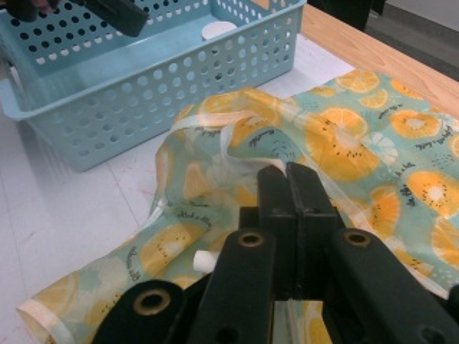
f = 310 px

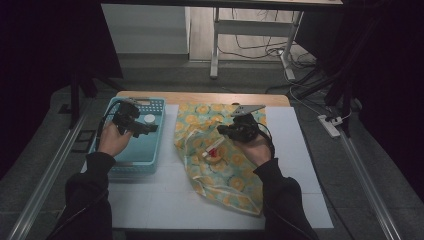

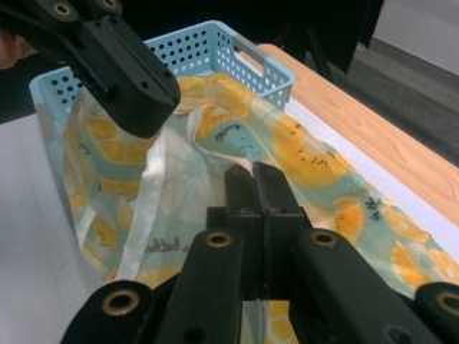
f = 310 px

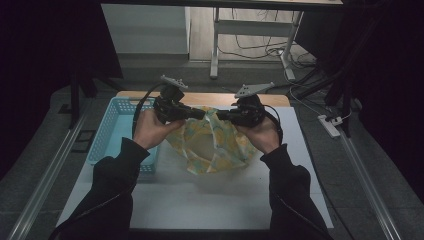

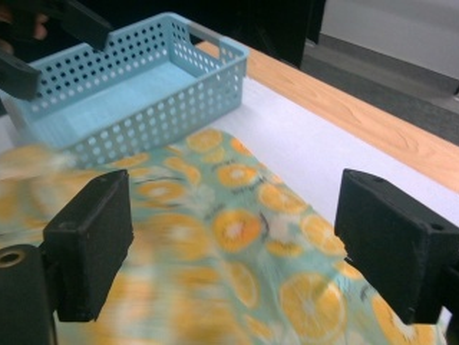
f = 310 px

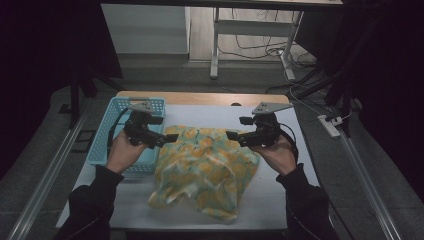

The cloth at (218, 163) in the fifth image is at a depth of 372 millimetres.
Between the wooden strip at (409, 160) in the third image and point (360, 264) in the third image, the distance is 421 millimetres.
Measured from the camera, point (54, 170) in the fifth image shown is 290 millimetres away.
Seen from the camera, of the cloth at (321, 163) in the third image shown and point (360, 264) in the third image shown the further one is the cloth at (321, 163) in the third image shown.
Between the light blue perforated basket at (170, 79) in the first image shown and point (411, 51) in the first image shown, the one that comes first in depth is the light blue perforated basket at (170, 79) in the first image shown.
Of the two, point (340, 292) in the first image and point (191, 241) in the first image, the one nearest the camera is point (340, 292) in the first image.
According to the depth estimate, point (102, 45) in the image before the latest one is 253 millimetres from the camera.
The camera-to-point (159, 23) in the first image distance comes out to 443 millimetres.
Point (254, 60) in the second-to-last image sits 584 millimetres from the camera.
